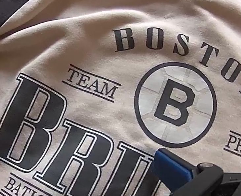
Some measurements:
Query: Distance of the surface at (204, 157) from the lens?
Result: Close to 16.3 centimetres.
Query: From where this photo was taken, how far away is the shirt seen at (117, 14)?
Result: It's about 18.9 centimetres away.
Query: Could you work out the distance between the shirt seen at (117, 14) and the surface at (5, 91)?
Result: Approximately 10.6 centimetres.
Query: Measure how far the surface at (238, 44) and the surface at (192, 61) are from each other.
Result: 4.6 centimetres or so.
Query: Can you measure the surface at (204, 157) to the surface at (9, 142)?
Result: They're about 13.7 centimetres apart.
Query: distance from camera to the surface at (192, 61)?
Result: Maybe 18.3 centimetres.
